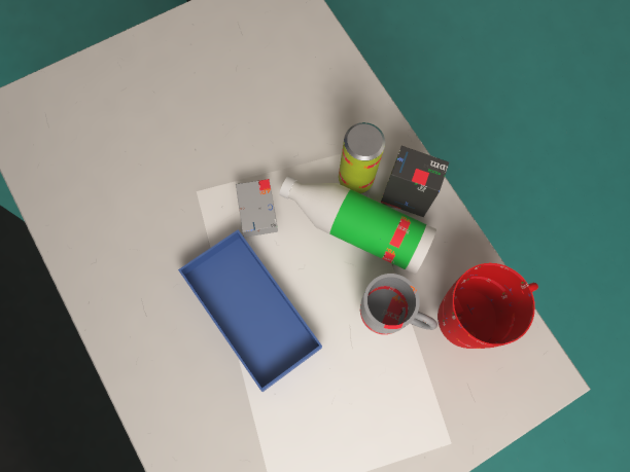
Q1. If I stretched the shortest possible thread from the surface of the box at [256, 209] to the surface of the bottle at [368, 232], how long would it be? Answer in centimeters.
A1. 1.0

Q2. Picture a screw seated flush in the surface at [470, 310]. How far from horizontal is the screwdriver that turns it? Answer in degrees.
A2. 90

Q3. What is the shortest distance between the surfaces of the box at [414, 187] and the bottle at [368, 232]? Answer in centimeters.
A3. 1.6

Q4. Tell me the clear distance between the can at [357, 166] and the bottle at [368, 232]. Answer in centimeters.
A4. 0.8

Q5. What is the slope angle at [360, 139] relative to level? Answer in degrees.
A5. 0

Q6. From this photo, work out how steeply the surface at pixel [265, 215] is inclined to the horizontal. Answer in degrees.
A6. 0

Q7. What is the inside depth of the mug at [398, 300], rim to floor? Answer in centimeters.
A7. 7.2

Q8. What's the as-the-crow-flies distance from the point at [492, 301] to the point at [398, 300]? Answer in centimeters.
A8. 13.1

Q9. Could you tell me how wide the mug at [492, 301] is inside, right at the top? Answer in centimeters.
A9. 9.6

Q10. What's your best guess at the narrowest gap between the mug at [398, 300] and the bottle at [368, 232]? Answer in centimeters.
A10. 2.3

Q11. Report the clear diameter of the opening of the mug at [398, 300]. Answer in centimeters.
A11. 6.2

